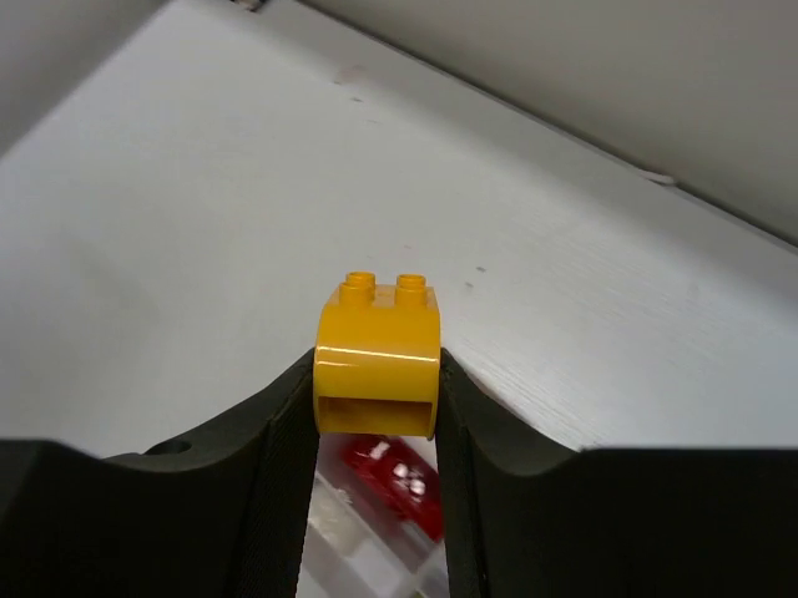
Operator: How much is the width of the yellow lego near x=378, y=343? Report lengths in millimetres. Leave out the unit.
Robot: 32
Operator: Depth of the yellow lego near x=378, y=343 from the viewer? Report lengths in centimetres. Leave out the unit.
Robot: 12.8
